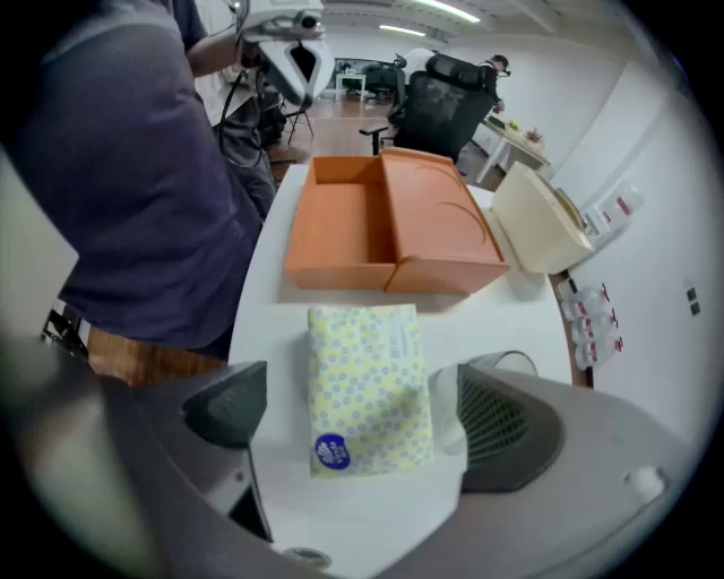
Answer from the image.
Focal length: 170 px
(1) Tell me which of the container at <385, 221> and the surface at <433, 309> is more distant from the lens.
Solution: container at <385, 221>
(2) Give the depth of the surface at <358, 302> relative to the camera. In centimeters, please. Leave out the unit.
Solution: 20.7
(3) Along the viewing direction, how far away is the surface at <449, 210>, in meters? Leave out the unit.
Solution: 0.200
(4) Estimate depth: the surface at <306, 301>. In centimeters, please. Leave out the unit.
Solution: 20.2
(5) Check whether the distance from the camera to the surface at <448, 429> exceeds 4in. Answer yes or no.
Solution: Yes.
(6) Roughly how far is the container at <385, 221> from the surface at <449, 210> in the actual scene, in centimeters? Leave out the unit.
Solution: 10.0
